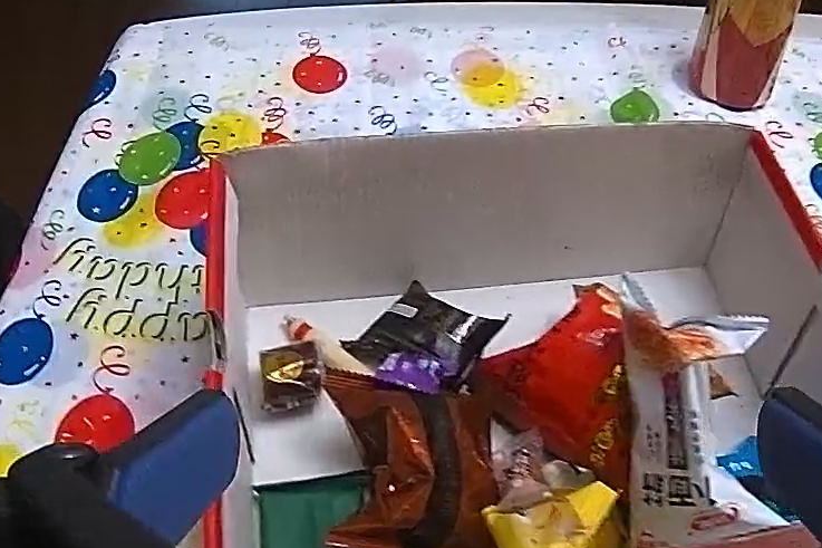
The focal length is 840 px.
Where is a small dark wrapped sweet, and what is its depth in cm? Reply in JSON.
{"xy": [287, 383], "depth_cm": 38.1}
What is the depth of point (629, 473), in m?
0.341
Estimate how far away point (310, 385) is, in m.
0.385
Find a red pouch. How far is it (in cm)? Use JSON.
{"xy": [570, 386], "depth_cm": 36.9}
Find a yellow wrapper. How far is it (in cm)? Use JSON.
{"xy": [550, 525], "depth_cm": 30.6}
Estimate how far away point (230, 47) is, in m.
0.623
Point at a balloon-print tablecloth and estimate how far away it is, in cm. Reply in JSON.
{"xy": [397, 64], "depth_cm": 62.7}
